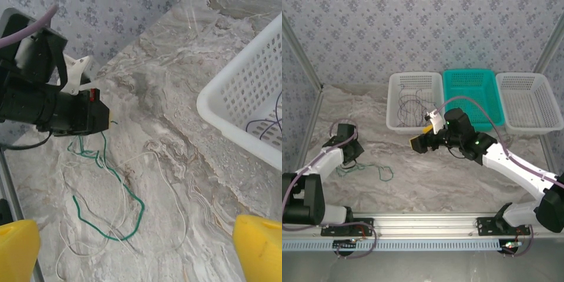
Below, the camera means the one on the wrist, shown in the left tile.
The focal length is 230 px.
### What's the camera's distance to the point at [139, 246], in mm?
329

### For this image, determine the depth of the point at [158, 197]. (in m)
0.359

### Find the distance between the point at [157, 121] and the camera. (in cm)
44.3

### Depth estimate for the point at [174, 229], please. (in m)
0.324

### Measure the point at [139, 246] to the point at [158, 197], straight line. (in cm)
7.6

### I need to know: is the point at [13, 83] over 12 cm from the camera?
yes

